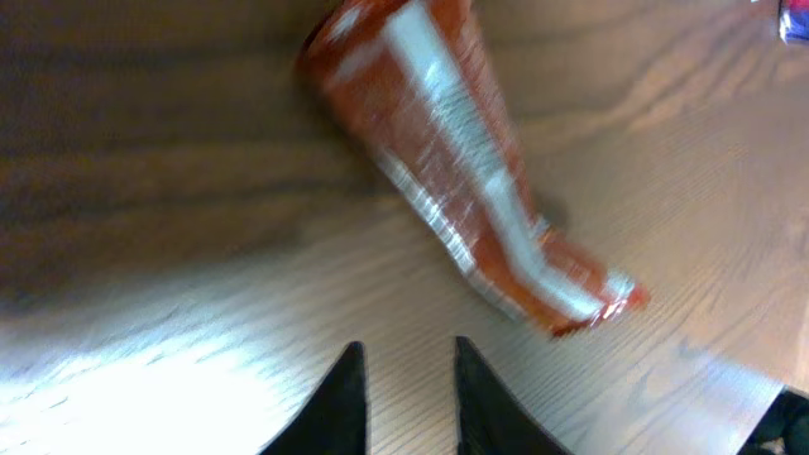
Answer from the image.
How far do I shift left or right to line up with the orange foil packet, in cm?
Right: 1.0cm
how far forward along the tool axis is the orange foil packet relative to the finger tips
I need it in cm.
6.8cm
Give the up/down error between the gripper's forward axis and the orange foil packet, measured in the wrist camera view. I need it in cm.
Up: 5.2cm
